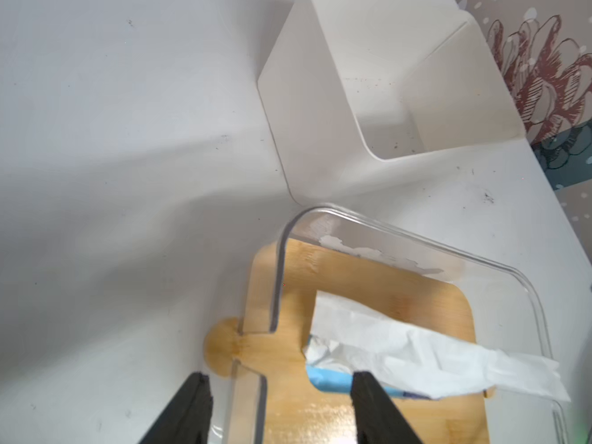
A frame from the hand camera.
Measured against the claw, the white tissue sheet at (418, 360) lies right.
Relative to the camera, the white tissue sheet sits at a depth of 12 cm.
